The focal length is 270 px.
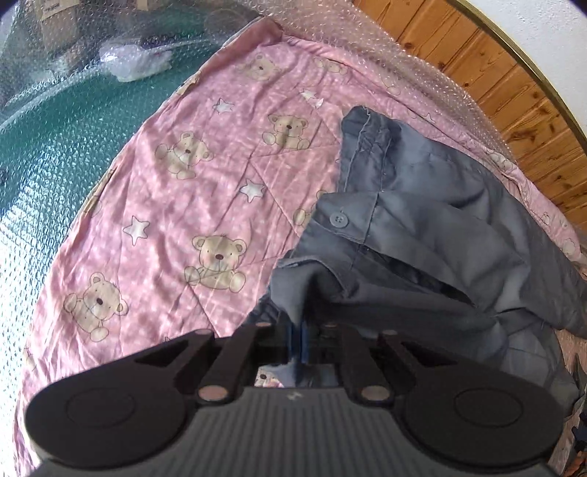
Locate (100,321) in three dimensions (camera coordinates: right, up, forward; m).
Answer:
(-0.187, -0.073, 0.204)

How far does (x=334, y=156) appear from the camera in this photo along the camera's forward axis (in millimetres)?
330

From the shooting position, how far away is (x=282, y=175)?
30.2 centimetres

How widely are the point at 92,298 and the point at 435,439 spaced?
28.0 cm

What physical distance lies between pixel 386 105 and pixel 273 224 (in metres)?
0.285

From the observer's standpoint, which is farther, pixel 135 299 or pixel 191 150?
pixel 191 150

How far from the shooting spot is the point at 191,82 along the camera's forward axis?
11.65 inches

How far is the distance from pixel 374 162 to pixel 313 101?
129mm

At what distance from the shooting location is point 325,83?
367 millimetres

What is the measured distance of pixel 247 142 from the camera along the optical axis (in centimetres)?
30.3

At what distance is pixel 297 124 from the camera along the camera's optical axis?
1.080 feet

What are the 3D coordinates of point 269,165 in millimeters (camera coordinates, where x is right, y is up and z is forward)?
(-30, 92, 301)

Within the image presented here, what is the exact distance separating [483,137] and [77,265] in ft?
2.144

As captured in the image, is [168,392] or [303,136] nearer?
[168,392]

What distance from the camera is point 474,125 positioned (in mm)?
384

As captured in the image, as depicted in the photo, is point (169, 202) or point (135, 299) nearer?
point (135, 299)

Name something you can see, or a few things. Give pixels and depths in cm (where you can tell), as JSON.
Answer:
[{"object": "pink bear-print sheet", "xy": [176, 190], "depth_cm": 26.1}, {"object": "grey trousers", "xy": [421, 227]}]

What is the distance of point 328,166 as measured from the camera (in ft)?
1.061
